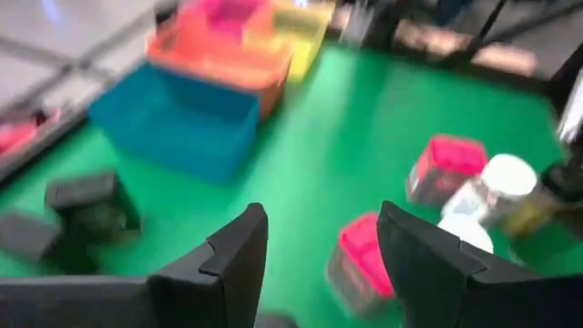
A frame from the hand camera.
which way to nudge the arm for the red-pink boxes at [445, 169], left or right
Right
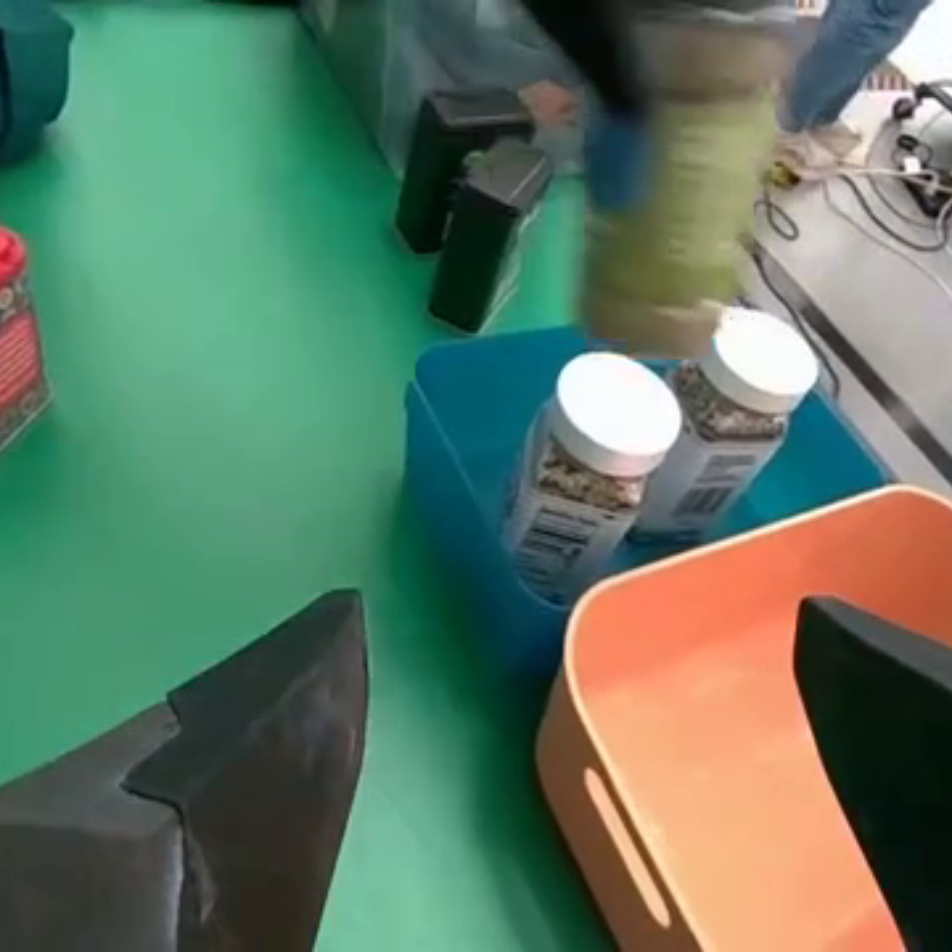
which way to nudge the arm for the blue bin at [477, 503], left or right
Left
